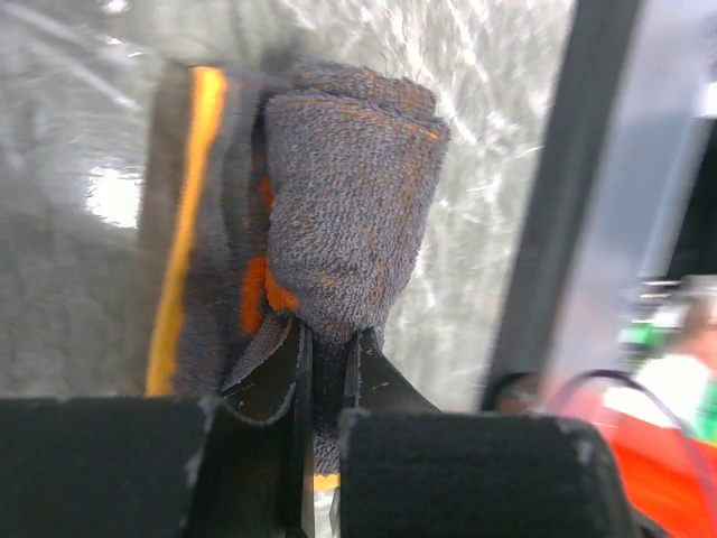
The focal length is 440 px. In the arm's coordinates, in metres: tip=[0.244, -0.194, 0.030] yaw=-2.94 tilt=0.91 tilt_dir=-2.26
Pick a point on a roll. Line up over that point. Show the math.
Roll: pixel (353, 202)
Spot straight below the gripper: (294, 301)
Gap right in the picture ~ -0.009 m (measured in the arm's xy plane; from this camera angle, the point appears right of the landing spot)
Gap up in the picture ~ 0.046 m
Picture right, in the arm's axes = (cos(yaw), sin(yaw)) = (cos(-2.94), sin(-2.94)) = (-0.980, -0.200)
Picture up, in the arm's axes = (-sin(yaw), cos(yaw)) = (0.200, -0.980)
Move = gap right * picture right + gap up * picture up = -0.009 * (-0.980, -0.200) + 0.046 * (0.200, -0.980) = (0.018, -0.043) m
Goal = tip + move = (0.244, -0.194) + (0.018, -0.043) = (0.262, -0.237) m
Length of the move = sqrt(0.018**2 + (-0.043)**2) = 0.047 m
Already lined up (within 0.02 m)? 0.047 >= 0.02, so no
